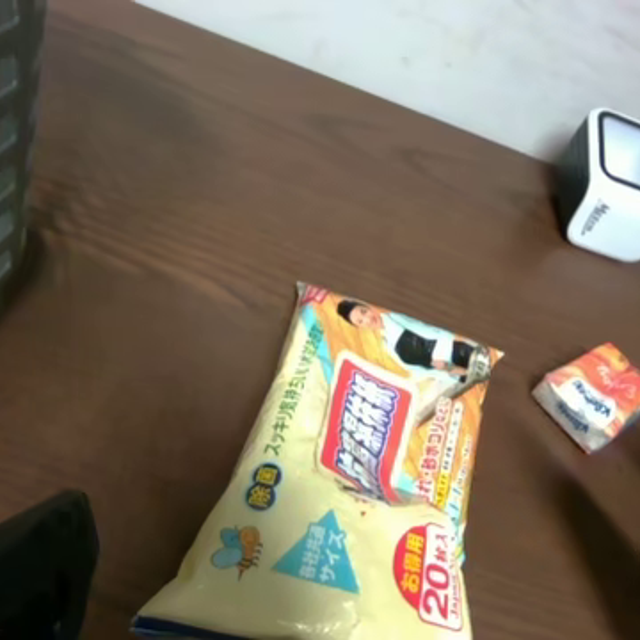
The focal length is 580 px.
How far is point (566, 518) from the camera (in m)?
0.327
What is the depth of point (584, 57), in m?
0.557
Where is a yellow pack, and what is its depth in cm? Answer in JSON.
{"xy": [324, 557], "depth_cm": 21.3}
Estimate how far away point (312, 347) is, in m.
0.291
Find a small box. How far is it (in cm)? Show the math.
Pixel: (598, 392)
Edge pixels: (567, 365), (629, 426)
Span in pixels = √((629 - 567)² + (426 - 365)²) = 87 px
Actual span ≈ 5.2 cm
Depth = focal length × actual span / span in pixels = 580 × 5.2 / 87 = 34.7 cm
